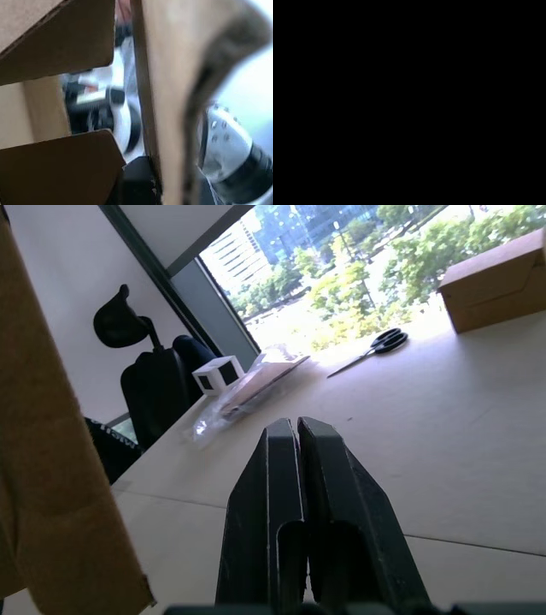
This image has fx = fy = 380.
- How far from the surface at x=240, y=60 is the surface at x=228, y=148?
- about 27.5 centimeters
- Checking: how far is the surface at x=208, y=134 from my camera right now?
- about 32.3 centimeters
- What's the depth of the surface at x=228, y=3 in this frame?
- about 6.8 centimeters
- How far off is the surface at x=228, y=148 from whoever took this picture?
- about 33.1 centimeters
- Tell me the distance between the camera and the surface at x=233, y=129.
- about 33.2 centimeters
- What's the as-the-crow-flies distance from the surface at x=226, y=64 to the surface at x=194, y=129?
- about 1.2 centimeters
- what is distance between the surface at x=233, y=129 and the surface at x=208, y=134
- about 2.5 centimeters
